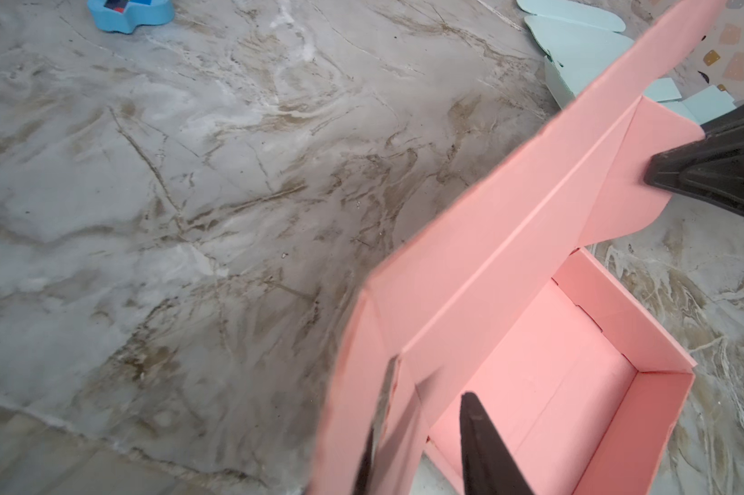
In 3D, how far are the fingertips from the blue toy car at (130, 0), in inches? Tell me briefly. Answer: Right now, the blue toy car at (130, 0) is 13.2in from the gripper tips.
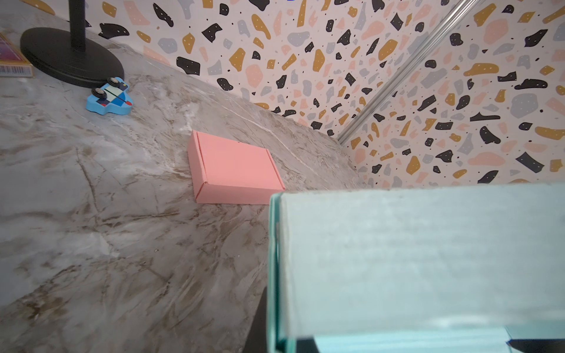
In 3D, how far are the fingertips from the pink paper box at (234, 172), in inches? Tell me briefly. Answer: Right now, the pink paper box at (234, 172) is 9.6in from the gripper tips.
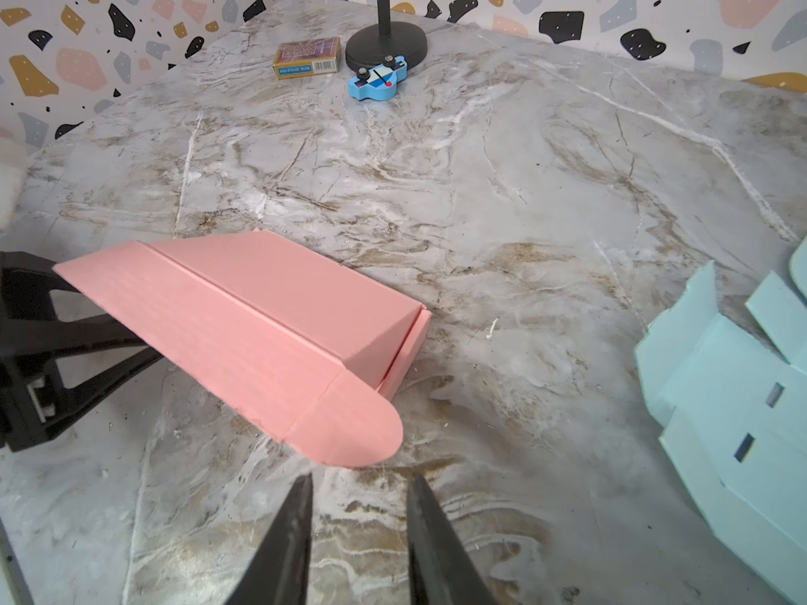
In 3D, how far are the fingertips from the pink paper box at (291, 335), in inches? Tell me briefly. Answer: Right now, the pink paper box at (291, 335) is 2.7in from the gripper tips.
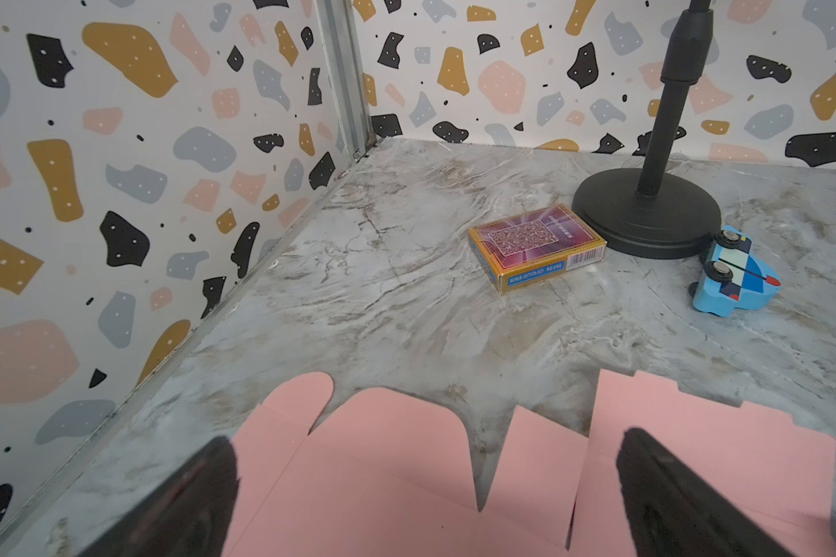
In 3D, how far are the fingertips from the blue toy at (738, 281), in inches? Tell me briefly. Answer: Right now, the blue toy at (738, 281) is 10.2in from the gripper tips.
